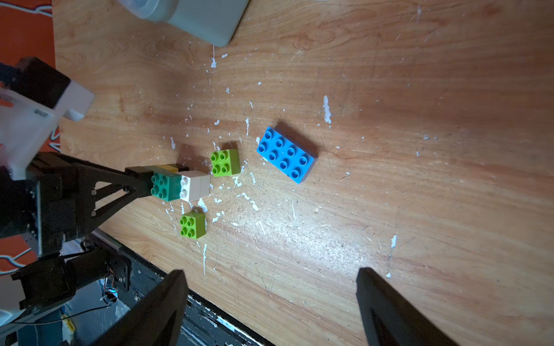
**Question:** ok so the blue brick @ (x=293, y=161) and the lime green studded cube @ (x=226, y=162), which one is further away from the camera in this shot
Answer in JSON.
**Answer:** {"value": "lime green studded cube"}

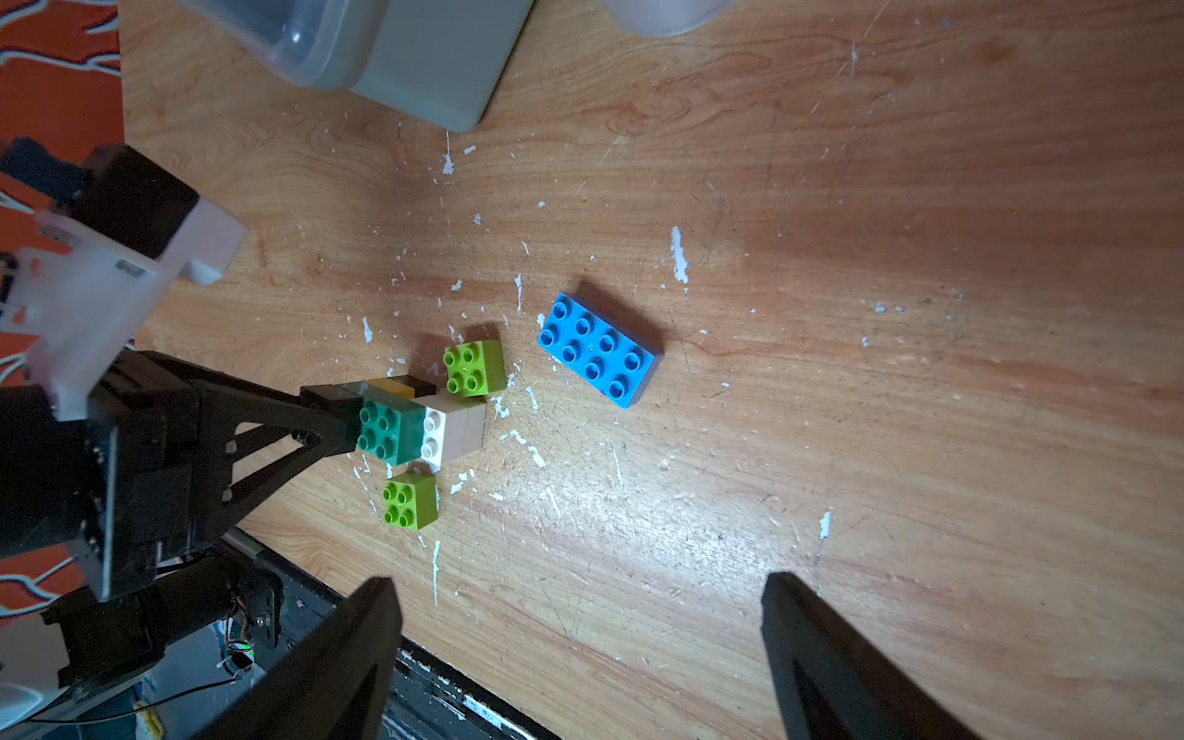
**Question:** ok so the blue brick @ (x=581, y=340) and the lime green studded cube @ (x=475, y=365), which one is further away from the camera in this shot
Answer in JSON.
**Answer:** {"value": "lime green studded cube"}

